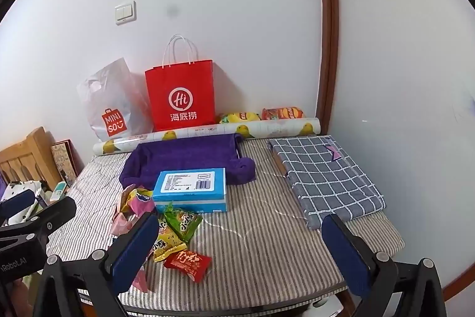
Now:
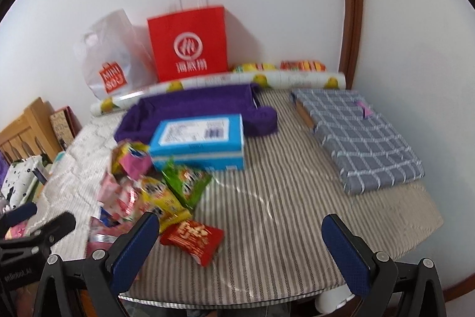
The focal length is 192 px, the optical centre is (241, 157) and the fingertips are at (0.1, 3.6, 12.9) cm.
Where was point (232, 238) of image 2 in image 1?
[218, 263]
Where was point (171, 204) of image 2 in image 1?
[172, 238]
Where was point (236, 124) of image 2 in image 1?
[220, 177]
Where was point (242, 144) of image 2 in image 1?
[224, 193]
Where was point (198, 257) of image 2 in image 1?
[192, 276]
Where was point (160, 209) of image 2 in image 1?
[163, 242]
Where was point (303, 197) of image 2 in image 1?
[272, 232]
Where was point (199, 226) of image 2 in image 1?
[193, 254]
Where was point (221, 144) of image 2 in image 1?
[208, 193]
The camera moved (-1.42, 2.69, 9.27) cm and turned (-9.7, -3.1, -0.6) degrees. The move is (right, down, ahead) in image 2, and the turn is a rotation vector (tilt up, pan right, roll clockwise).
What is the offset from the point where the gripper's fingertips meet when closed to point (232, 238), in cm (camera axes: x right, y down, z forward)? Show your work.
Same point in image 1: (218, 263)
Lens distortion: too large to triangulate
Depth by eye ≈ 23.3 cm
Right of the camera ≈ -1.1 cm
Down from the camera ≈ 10.5 cm
Offset = (right, down, depth) - fingertips = (-1.1, 10.5, 23.3) - (0.1, 3.6, 12.9) = (-1.2, 6.9, 10.4) cm
Between the fingers? no
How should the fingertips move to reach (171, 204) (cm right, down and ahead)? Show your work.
Same point in image 1: (172, 238)
Lens distortion: too large to triangulate
Depth by eye ≈ 23.5 cm
Right of the camera ≈ -9.2 cm
Down from the camera ≈ 6.1 cm
Offset = (right, down, depth) - fingertips = (-9.2, 6.1, 23.5) - (0.1, 3.6, 12.9) = (-9.3, 2.5, 10.6) cm
Between the fingers? no
